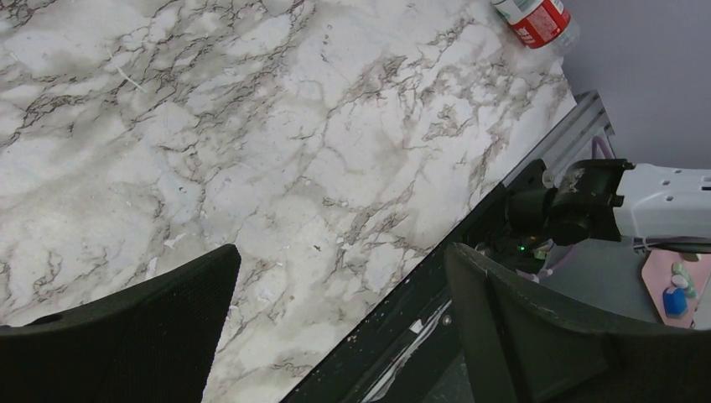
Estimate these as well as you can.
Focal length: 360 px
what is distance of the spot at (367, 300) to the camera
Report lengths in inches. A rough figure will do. The depth is 15 in.
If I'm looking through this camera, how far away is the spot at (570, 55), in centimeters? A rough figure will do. Roughly 62 cm from the viewpoint.
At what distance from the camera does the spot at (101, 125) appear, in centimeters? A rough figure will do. The depth is 28 cm.
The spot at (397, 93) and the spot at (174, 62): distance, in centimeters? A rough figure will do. 23 cm
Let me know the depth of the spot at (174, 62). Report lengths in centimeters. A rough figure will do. 31 cm from the camera.
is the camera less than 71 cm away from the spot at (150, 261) Yes
